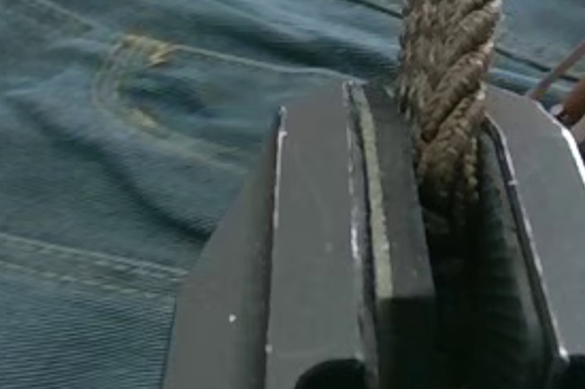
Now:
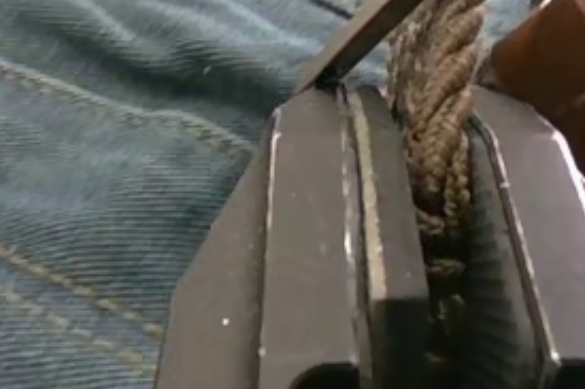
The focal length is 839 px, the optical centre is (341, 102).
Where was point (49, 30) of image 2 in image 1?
[219, 31]
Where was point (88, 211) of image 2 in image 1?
hidden
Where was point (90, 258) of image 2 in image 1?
hidden
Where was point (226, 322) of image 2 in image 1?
on the gripper
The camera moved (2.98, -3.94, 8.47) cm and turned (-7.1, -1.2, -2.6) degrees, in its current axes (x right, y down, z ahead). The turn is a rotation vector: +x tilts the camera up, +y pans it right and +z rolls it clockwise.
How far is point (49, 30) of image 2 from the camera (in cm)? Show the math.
Same point in image 1: (219, 31)
Lens distortion: small
With the camera's turn undone = (219, 31) rotated by (7.1, 1.2, 2.6) degrees = (241, -80)
Parallax in x = 241 - 49 = 192 px
Pixels from centre = 241 - 341 = -100 px
Depth = (focal length · move right - pixels from centre · move ahead) / parallax = (839 · 2.98 - (-100) · 8.47) / 192 = (2500.22 - (-847)) / 192 = 3347.22 / 192 = 17.4 cm
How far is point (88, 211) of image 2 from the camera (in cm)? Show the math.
Same point in image 1: hidden, so can't triangulate
Depth by eye ≈ 13.8 cm
